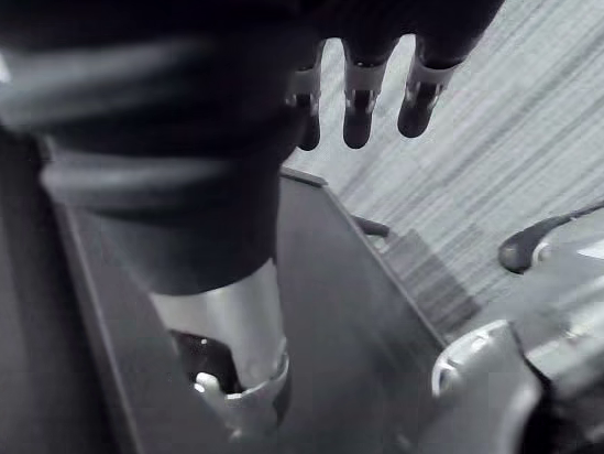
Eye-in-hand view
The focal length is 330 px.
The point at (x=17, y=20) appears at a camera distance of 1.6 inches.
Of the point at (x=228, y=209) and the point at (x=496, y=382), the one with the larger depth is the point at (x=496, y=382).
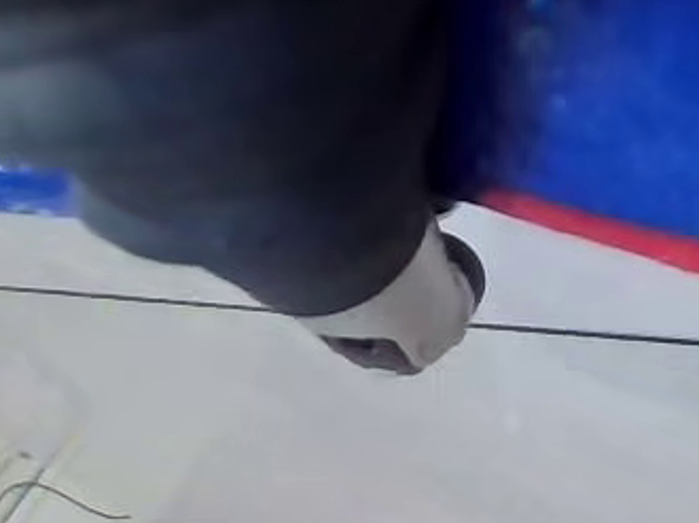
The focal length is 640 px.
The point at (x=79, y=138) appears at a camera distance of 2.7 inches.
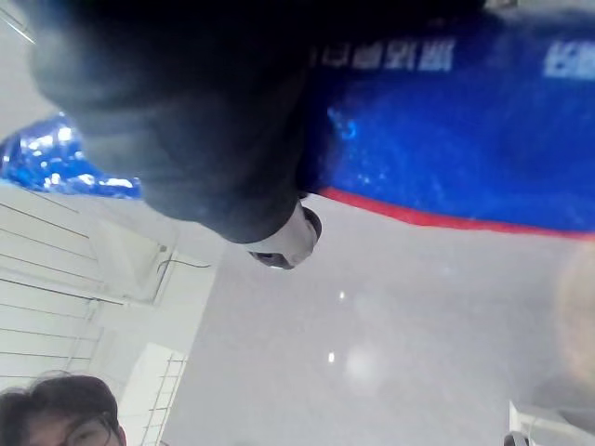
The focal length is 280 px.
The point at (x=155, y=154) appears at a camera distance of 2.4 inches.
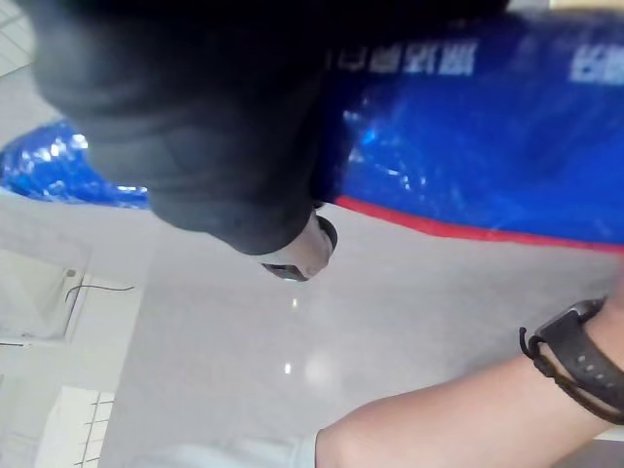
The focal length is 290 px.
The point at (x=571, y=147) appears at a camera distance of 2.4 inches.
